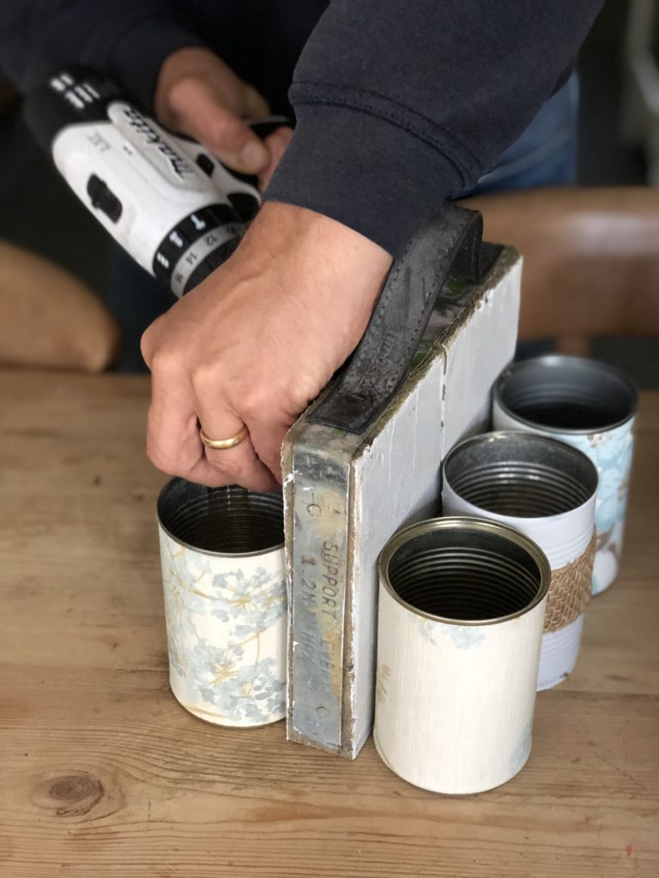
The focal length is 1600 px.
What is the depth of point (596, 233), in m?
1.131
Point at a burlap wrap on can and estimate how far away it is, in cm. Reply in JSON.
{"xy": [570, 590], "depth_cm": 78.8}
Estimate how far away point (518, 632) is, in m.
0.701
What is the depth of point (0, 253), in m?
1.150
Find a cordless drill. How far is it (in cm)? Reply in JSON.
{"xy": [143, 176], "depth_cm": 90.1}
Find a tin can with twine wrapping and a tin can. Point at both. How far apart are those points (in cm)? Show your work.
Tin can with twine wrapping: at (539, 514), depth ≈ 84.4 cm
Tin can: at (458, 652), depth ≈ 69.8 cm
Difference in the image plane ≈ 7.6 cm
Depth difference = 84.4 - 69.8 = 14.6 cm
Total distance = sqrt(difference in the image plane^2 + depth difference^2) = sqrt(7.6^2 + 14.6^2) = 16.5 cm
